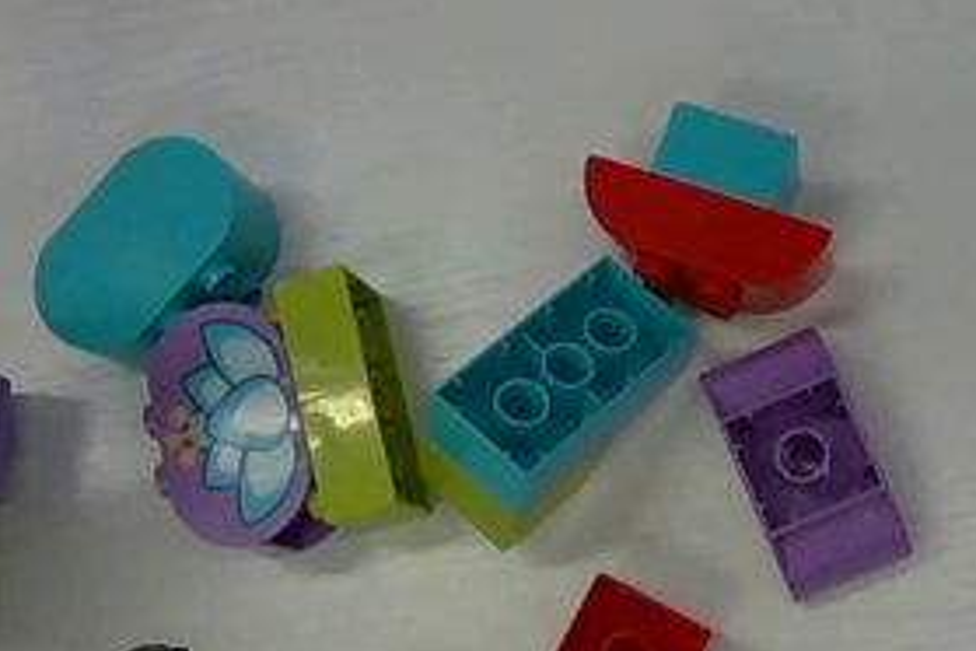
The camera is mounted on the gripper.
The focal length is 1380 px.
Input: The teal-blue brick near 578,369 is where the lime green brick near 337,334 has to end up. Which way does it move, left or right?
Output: right
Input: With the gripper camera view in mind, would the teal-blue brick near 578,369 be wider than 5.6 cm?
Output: nope
